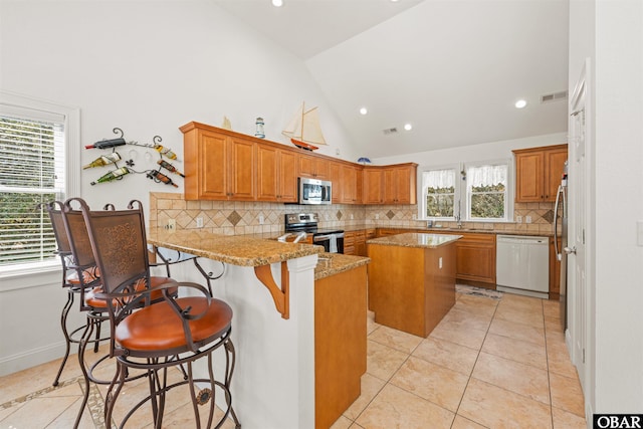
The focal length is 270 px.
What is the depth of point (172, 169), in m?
3.07
